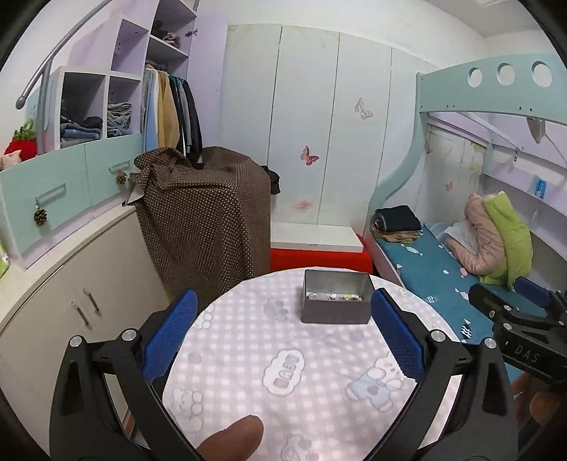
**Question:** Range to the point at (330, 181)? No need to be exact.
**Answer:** 5 ft

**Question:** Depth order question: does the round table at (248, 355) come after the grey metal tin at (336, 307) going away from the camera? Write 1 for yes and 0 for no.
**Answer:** 0

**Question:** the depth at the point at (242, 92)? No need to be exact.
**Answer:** 4 ft

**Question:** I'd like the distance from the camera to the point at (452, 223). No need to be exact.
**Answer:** 5 ft

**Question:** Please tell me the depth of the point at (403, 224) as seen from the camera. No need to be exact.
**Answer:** 4 ft

